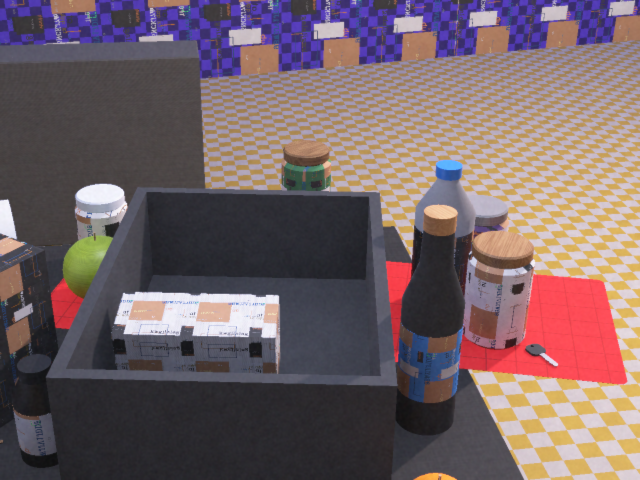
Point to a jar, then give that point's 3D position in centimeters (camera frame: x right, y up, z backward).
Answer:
(498, 289), at (19.5, -5.4, -100.6)

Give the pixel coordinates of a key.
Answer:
[541,352]

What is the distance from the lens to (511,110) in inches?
147.28

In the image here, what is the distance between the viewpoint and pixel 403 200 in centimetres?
295.0

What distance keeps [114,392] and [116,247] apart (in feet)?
0.804

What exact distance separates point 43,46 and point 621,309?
5.559ft

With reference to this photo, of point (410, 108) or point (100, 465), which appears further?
point (410, 108)

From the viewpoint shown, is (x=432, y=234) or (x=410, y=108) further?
(x=410, y=108)

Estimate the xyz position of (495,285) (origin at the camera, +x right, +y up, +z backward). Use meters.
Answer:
(0.191, -0.050, -1.005)

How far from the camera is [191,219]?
1.147 m

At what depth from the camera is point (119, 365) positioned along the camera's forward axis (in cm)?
92.4

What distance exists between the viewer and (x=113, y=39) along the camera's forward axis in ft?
12.662

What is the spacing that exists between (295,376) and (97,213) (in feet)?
1.555

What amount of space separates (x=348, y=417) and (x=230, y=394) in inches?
4.10

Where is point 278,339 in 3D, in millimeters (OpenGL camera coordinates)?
(-43, -103, -955)

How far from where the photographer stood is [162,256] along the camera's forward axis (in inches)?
46.12

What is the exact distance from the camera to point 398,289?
1.166 metres

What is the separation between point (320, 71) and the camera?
13.717 ft

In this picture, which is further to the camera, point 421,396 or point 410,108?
point 410,108
